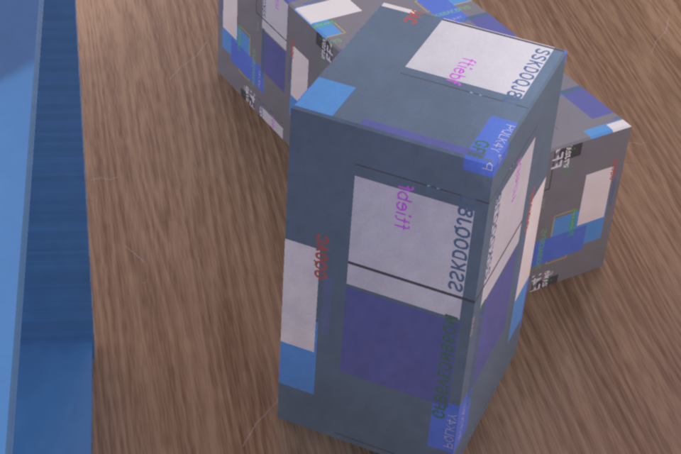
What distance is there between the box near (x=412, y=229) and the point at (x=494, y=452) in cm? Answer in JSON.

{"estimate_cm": 10.6}

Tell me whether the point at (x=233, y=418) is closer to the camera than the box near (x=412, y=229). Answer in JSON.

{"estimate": false}

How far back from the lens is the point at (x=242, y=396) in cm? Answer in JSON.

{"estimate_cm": 54.4}

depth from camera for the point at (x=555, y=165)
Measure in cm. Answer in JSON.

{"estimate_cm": 56.3}

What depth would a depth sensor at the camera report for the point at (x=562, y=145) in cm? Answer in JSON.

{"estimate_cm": 56.0}

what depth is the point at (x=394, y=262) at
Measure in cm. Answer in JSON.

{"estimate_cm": 47.4}

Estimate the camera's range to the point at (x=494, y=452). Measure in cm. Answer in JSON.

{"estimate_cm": 53.0}

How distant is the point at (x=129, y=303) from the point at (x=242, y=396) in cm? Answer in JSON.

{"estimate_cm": 6.6}

